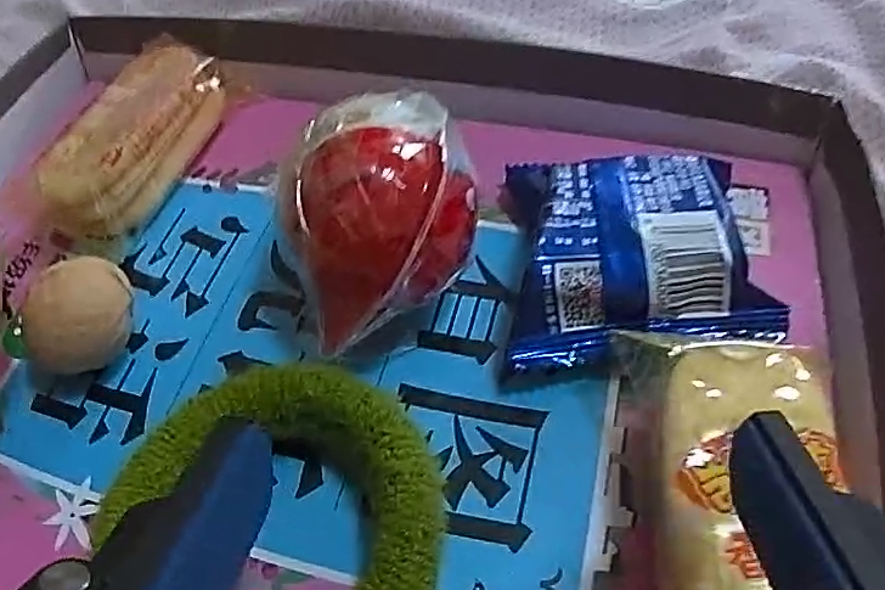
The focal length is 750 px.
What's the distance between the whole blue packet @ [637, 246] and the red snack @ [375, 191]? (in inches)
Around 3 inches
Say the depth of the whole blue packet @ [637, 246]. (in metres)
Around 0.19 metres
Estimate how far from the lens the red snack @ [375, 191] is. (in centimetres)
Around 17 centimetres
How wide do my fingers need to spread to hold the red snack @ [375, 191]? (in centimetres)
Around 5 centimetres
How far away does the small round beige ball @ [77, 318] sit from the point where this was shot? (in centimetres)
Around 17 centimetres
